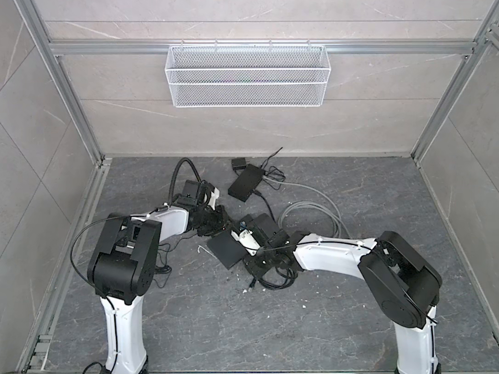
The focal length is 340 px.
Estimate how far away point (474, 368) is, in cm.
79.0
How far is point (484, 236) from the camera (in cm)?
96.4
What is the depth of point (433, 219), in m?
1.070
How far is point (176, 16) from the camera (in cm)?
89.2
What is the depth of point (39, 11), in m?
0.877
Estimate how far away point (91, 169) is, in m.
1.259
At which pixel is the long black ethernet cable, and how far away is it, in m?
(254, 190), 1.124 m
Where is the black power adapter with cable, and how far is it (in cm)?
(238, 163), 120.0 cm
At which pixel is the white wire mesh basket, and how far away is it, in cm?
(193, 82), 95.9 cm
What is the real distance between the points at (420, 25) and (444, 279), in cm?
70.2
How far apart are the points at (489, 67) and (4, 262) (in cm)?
135.2
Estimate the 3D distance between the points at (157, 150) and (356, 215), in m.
0.745
